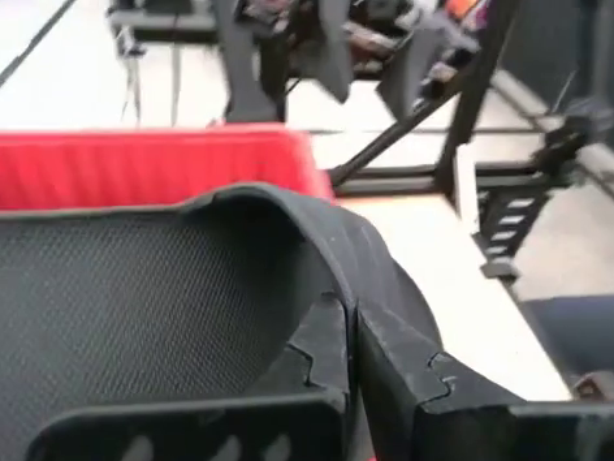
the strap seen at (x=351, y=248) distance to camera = 12cm
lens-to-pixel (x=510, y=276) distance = 65cm
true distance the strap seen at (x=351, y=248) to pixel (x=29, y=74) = 352cm
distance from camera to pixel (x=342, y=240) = 12cm
